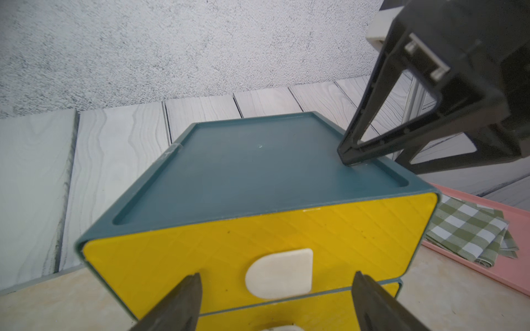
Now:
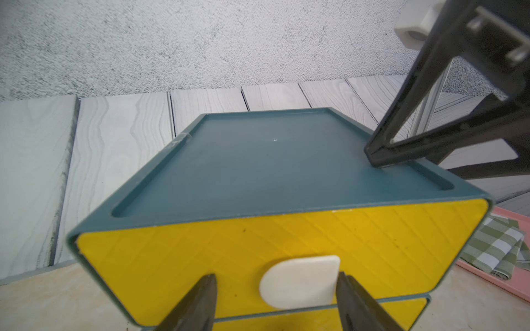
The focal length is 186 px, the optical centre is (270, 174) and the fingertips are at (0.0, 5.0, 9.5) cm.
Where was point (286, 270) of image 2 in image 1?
[267, 264]
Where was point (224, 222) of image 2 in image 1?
[212, 222]
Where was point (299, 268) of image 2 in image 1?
[278, 262]
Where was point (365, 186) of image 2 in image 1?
[336, 184]
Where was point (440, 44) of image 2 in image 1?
[388, 62]
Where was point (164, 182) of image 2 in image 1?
[161, 189]
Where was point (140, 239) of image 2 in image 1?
[138, 243]
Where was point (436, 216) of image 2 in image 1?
[394, 209]
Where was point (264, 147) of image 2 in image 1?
[251, 153]
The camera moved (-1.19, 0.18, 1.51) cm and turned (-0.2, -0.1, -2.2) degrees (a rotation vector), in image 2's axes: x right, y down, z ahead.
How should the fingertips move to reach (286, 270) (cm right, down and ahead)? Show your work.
Match in image 1: (267, 264)
Lens distortion: small
Without the rotation = (267, 264) rotated by (0.2, 0.1, 2.2) degrees = (264, 263)
Parallax in x = 264 - 286 = -22 px
Pixels from centre = 264 - 270 = -6 px
Depth = (focal length · move right - pixels from centre · move ahead) / parallax = (186 · (-1.19) - (-6) · 1.51) / (-22) = (-221.34 - (-9.06)) / (-22) = -212.28 / (-22) = 9.6 cm
Right of the camera ≈ 0.8 cm
Down from the camera ≈ 4.6 cm
Offset = (right, down, depth) - fingertips = (0.8, 4.6, 9.6) - (0.0, 5.0, 9.5) = (0.8, -0.4, 0.1) cm
Between the fingers? yes
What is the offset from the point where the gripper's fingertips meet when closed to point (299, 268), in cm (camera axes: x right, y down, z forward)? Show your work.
Match in image 1: (278, 262)
Lens distortion: small
Without the rotation = (278, 262) rotated by (0.2, 0.1, 2.2) degrees = (275, 261)
Parallax in x = 275 - 299 = -24 px
Pixels from centre = 275 - 270 = 5 px
Depth = (focal length · move right - pixels from centre · move ahead) / parallax = (186 · (-1.19) - 5 · 1.51) / (-24) = (-221.34 - 7.55) / (-24) = -228.89 / (-24) = 9.5 cm
Right of the camera ≈ 1.4 cm
Down from the camera ≈ 4.5 cm
Offset = (right, down, depth) - fingertips = (1.4, 4.5, 9.5) - (0.0, 5.0, 9.5) = (1.4, -0.5, 0.0) cm
Between the fingers? yes
